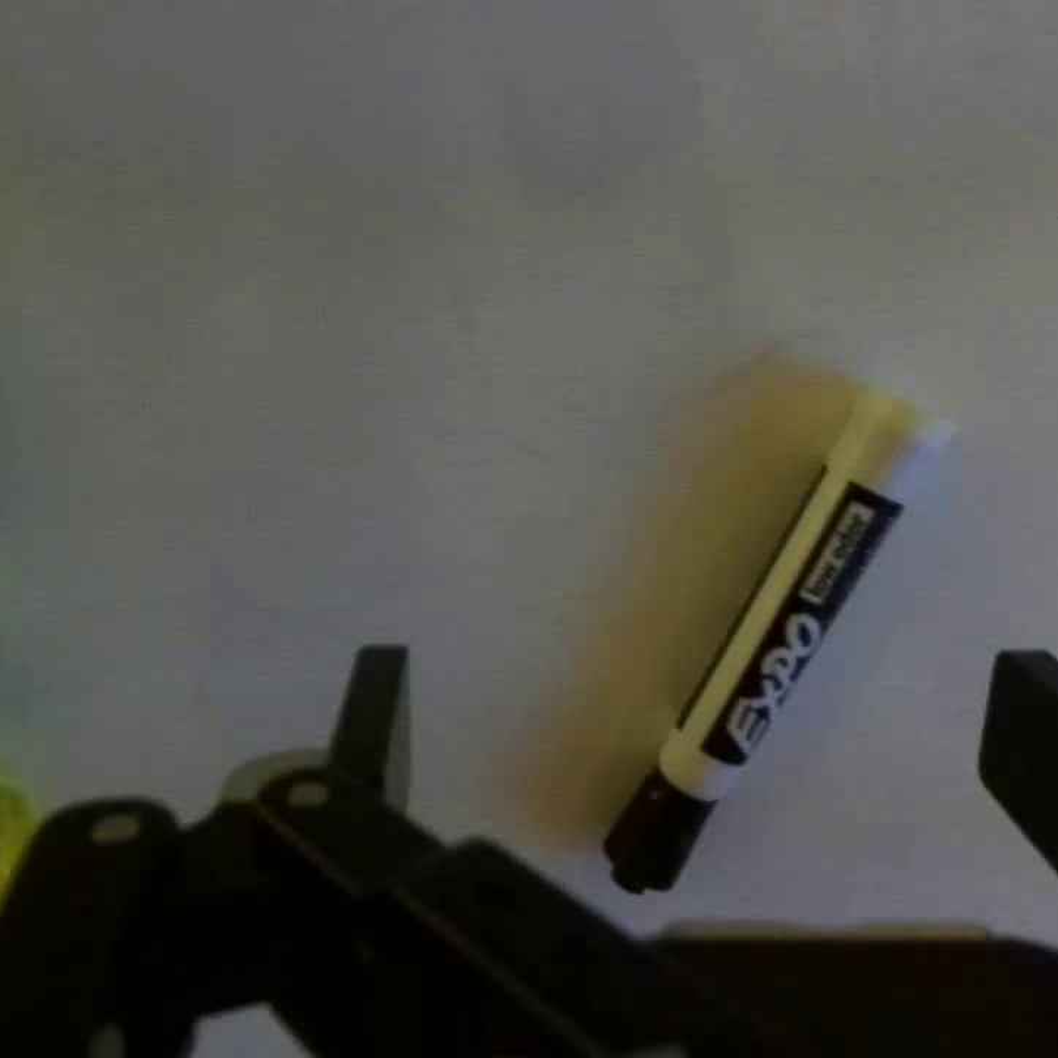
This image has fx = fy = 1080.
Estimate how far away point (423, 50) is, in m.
0.207
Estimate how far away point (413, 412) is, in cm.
22.7
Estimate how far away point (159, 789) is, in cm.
25.1
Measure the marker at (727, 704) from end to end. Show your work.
Real size ≈ 12.3 cm
Edges: (617, 884), (911, 406)
Size in the image = √((911 - 617)² + (884 - 406)²) = 561 px
